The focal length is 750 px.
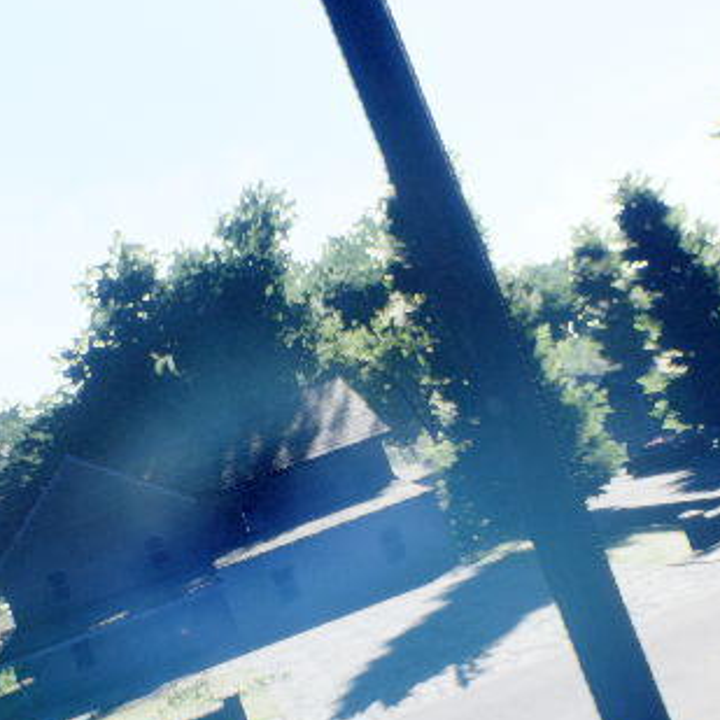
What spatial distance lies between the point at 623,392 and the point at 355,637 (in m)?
44.5

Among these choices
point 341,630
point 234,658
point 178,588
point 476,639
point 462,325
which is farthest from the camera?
point 178,588

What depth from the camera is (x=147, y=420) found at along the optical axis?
50317 mm

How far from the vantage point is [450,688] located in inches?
547

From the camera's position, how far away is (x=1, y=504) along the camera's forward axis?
3773cm

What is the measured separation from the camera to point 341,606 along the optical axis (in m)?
31.2

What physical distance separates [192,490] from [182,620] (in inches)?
257

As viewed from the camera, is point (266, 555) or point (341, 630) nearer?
point (341, 630)

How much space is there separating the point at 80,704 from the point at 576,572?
32.1 metres

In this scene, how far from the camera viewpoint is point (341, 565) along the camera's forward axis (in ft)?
104

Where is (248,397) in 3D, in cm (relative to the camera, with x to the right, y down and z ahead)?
(-749, 270, 4864)

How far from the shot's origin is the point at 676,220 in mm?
44608

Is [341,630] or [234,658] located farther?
[234,658]

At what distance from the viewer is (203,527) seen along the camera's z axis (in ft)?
117

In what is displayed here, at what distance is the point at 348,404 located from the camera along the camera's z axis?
41539 mm

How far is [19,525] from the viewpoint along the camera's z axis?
3329 cm

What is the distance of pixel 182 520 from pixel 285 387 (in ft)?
52.5

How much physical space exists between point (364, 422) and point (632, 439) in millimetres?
36788

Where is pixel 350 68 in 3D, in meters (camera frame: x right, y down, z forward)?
(-0.06, -1.07, 3.10)

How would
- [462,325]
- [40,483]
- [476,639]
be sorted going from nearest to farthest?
[462,325] < [476,639] < [40,483]

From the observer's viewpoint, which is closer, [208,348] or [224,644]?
[224,644]

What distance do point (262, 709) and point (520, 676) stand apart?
7241mm

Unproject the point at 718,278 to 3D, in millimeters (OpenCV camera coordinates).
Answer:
(18664, -3703, 44249)
